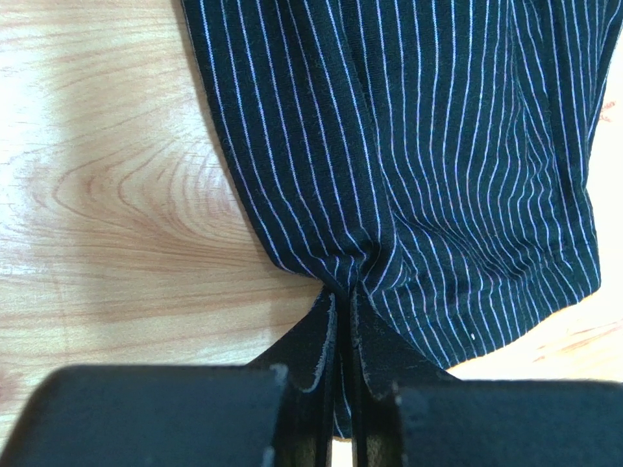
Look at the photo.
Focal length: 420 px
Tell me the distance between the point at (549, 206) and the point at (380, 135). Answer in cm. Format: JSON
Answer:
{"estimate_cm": 10.3}
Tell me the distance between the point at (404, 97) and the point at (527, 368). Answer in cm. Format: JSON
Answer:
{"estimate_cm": 18.5}
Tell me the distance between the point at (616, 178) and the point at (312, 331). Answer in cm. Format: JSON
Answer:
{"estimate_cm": 21.3}
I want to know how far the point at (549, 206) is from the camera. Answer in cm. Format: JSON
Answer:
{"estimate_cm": 18.9}
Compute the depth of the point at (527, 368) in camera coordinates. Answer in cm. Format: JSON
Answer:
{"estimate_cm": 23.7}
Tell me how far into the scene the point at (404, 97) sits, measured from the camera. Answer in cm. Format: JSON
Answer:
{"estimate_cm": 14.0}
